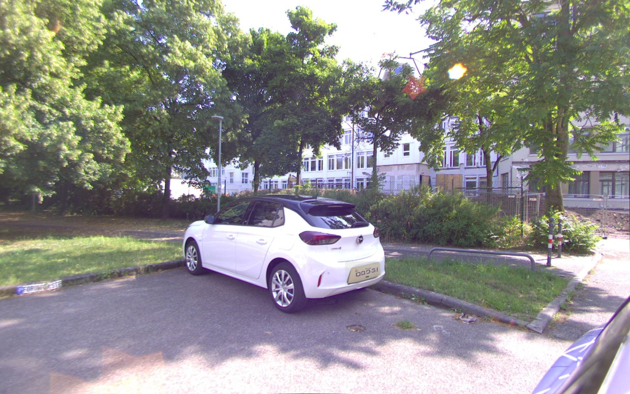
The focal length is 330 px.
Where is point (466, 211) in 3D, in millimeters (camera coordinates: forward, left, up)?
(10475, -4999, -571)

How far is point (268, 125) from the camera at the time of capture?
14.0 metres

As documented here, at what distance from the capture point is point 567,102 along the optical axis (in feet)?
26.7

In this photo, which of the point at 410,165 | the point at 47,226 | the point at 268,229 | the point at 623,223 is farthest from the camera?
the point at 410,165

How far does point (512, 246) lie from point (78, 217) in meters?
22.0

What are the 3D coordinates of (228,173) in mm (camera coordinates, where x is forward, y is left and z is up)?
(77076, 19349, 4553)

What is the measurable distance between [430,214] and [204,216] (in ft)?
26.4

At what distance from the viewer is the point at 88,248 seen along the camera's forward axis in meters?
8.50

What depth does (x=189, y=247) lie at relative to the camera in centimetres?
543

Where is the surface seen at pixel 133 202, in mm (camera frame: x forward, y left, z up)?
(18891, 10269, -506)

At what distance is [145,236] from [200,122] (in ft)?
16.5

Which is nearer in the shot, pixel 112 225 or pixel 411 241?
pixel 411 241

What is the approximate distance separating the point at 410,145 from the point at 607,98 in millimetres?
36933

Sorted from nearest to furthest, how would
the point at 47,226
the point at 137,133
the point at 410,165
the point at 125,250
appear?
the point at 125,250 < the point at 137,133 < the point at 47,226 < the point at 410,165

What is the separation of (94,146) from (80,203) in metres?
14.6

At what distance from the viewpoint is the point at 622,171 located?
104 feet

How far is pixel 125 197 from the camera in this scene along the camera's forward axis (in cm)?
1956

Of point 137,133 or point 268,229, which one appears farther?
point 137,133

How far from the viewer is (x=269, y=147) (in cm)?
1348

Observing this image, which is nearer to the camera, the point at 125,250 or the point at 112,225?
the point at 125,250

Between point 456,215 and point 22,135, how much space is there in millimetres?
12675

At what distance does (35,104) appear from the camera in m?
9.23

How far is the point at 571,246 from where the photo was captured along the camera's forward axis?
377 inches
